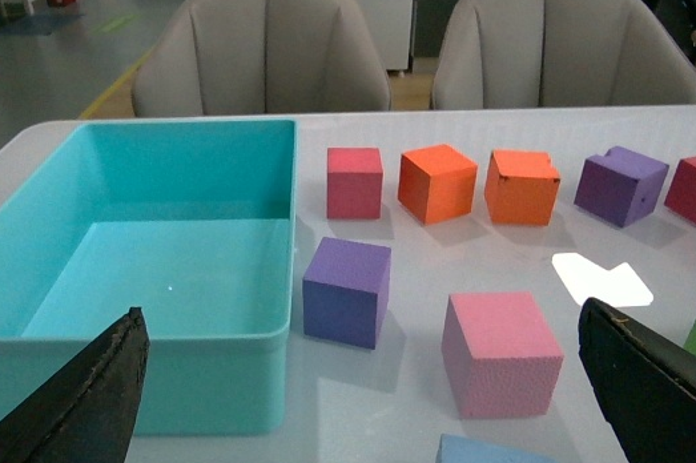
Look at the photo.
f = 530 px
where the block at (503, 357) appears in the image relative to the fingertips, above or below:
Below.
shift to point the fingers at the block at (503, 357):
Right 12.0 centimetres and down 18.8 centimetres.
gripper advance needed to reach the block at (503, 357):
16.0 centimetres.
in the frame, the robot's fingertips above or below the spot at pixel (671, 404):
Above.
